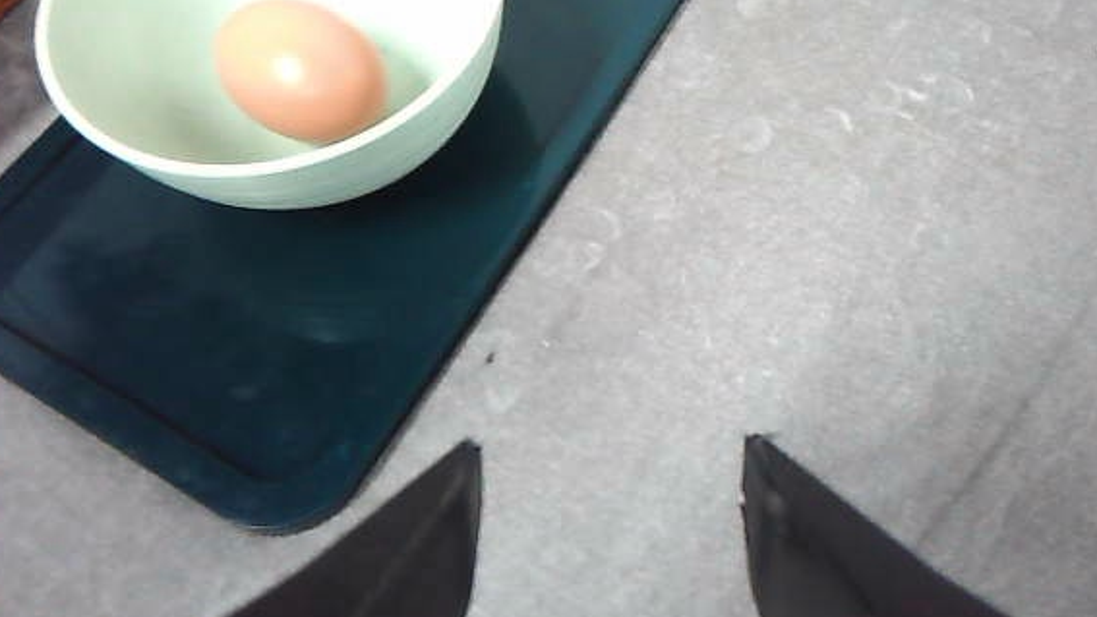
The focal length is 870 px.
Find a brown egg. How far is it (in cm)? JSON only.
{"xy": [296, 66], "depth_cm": 25.9}
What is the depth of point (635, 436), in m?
0.253
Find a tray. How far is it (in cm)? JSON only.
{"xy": [250, 351], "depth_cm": 26.4}
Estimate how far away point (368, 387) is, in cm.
25.7
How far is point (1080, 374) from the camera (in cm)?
25.8
